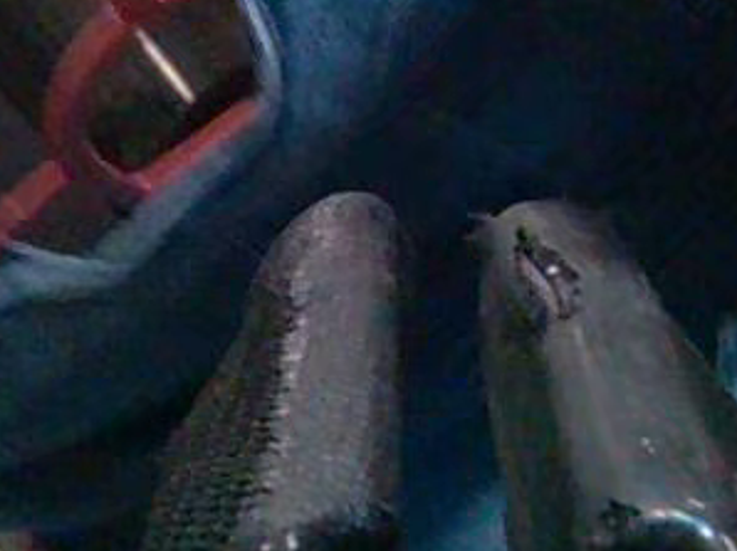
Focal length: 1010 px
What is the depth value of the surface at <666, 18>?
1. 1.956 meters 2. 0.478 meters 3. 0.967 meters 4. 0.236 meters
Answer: 4. 0.236 meters
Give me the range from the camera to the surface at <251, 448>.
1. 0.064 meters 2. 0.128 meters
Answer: 1. 0.064 meters
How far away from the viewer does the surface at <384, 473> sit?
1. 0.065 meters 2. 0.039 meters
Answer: 1. 0.065 meters
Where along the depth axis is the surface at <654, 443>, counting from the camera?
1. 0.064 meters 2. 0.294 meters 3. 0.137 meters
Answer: 1. 0.064 meters
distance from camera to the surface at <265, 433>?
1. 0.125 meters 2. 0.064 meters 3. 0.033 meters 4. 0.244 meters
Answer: 2. 0.064 meters
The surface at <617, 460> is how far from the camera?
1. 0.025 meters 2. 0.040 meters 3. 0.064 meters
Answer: 3. 0.064 meters
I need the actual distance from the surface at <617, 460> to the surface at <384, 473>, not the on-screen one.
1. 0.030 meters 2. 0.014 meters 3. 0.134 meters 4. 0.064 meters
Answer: 2. 0.014 meters
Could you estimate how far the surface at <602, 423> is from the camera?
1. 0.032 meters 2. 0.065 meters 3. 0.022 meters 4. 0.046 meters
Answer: 2. 0.065 meters
